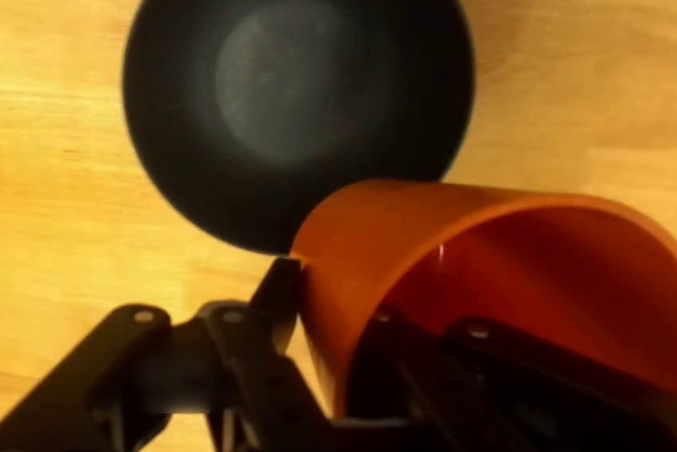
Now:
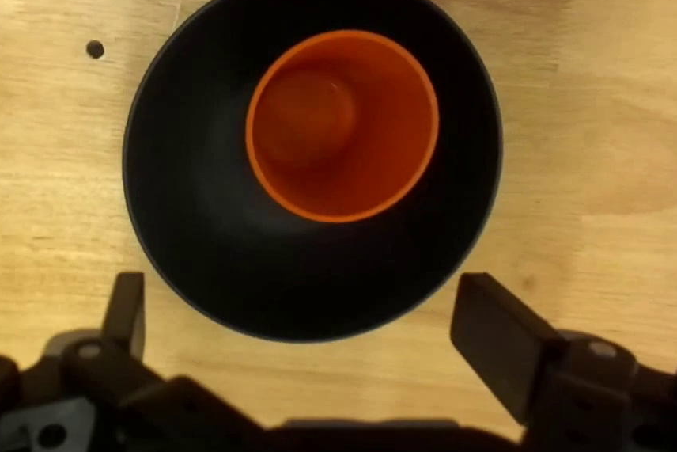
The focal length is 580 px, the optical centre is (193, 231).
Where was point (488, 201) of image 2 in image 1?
[461, 130]
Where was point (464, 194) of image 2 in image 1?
[445, 123]
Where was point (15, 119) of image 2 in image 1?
[46, 43]
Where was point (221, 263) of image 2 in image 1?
[219, 180]
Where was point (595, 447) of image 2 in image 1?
on the gripper
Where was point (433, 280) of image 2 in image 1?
hidden
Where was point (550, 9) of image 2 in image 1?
out of view
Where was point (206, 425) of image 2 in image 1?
on the gripper
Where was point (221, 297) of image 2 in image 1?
[213, 209]
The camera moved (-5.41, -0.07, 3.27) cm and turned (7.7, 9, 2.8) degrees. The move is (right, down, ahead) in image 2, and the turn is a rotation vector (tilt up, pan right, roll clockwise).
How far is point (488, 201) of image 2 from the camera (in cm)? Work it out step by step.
In image 1: (461, 130)
Lens distortion: small
Without the rotation = (461, 130) rotated by (-7.7, -9, -2.8) degrees = (351, 203)
Disparity in x = 351 - 488 = -137 px
Pixels from centre = 351 - 193 = 158 px
Depth = (focal length * move right - pixels from centre * move ahead) / disparity = (580 * (-5.41) - 158 * 3.27) / (-137) = (-3137.8 - 516.66) / (-137) = -3654.46 / (-137) = 26.7 cm
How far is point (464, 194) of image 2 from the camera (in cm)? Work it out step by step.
In image 1: (445, 123)
Lens distortion: small
Without the rotation = (445, 123) rotated by (-7.7, -9, -2.8) degrees = (336, 197)
Disparity in x = 336 - 464 = -128 px
Pixels from centre = 336 - 193 = 143 px
Depth = (focal length * move right - pixels from centre * move ahead) / disparity = (580 * (-5.41) - 143 * 3.27) / (-128) = (-3137.8 - 467.61) / (-128) = -3605.41 / (-128) = 28.2 cm
